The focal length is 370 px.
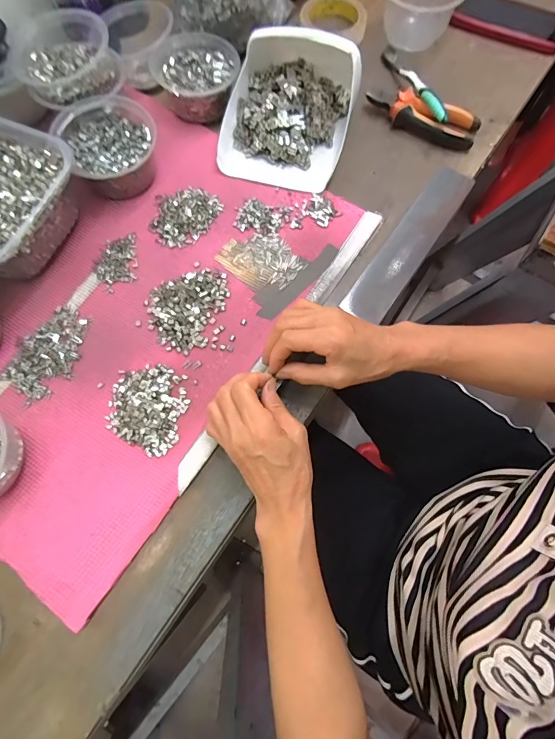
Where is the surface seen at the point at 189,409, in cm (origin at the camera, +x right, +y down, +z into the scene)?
(-9.1, 4.1, 38.2)

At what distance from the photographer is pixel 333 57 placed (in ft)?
1.510

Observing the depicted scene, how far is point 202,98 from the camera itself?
0.462 m

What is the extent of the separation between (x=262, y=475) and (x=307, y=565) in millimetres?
82

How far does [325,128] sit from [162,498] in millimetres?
484

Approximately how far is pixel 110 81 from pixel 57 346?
32.7cm

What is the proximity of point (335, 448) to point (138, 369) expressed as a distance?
1.095 feet

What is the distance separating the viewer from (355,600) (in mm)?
489

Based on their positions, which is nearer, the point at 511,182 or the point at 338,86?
the point at 338,86

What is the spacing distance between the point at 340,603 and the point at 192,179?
0.587 meters

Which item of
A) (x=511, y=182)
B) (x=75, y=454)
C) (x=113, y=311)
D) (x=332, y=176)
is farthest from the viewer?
(x=511, y=182)

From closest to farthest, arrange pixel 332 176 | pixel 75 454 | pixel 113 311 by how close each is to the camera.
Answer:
pixel 75 454 → pixel 113 311 → pixel 332 176

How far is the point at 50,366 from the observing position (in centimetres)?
39.3

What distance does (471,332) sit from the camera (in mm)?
362

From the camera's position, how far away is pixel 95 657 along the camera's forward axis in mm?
322

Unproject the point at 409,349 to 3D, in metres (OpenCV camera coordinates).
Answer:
(0.122, -0.018, 0.342)

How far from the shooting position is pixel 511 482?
0.418 m

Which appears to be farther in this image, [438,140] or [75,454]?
[438,140]

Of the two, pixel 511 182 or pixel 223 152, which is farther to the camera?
pixel 511 182

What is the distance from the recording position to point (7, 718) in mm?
311

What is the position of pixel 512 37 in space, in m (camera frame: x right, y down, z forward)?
(0.346, -0.490, 0.543)

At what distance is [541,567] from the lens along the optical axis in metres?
0.255

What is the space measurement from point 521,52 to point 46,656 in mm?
941
